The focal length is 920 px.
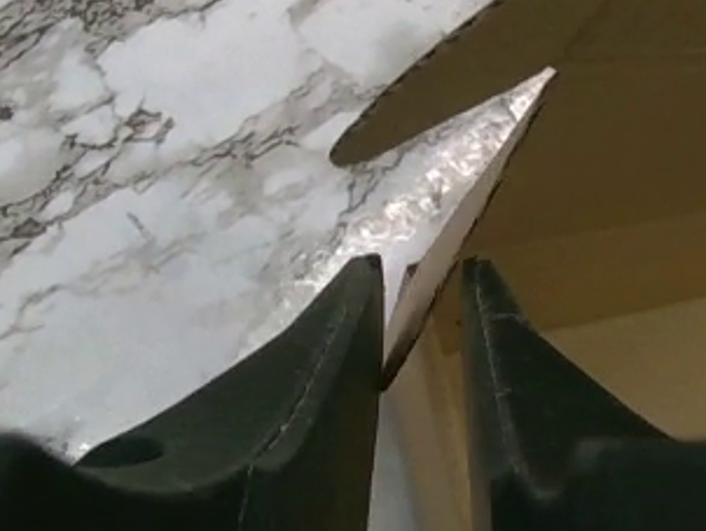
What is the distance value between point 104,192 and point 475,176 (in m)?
0.106

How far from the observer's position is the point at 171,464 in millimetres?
74

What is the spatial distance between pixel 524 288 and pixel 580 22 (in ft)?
0.397

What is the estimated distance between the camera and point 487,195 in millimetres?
167

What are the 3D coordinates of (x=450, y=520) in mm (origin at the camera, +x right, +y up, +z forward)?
(24, -62, 229)

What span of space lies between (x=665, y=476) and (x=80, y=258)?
233 mm

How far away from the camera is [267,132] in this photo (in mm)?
268

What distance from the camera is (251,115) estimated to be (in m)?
0.268

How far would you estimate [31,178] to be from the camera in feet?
0.830

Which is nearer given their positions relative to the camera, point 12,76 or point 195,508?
point 195,508

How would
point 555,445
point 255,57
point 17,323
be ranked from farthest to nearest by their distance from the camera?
point 255,57 > point 17,323 > point 555,445

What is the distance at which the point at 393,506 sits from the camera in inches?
9.84

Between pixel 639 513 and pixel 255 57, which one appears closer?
pixel 639 513

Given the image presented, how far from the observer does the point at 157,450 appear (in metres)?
0.078

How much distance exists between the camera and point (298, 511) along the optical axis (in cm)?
7.5

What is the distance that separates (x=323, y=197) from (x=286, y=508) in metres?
0.199

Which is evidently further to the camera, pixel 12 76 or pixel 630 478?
pixel 12 76

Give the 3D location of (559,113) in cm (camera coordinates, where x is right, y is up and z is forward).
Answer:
(3.1, 2.3, 13.5)

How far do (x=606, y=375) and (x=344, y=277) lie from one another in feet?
0.496

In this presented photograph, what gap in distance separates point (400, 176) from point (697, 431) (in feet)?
0.377

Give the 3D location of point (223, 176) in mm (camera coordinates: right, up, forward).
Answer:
(-36, 25, 263)

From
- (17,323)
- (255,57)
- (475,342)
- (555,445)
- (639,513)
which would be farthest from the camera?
(255,57)

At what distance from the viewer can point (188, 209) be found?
25.9 cm
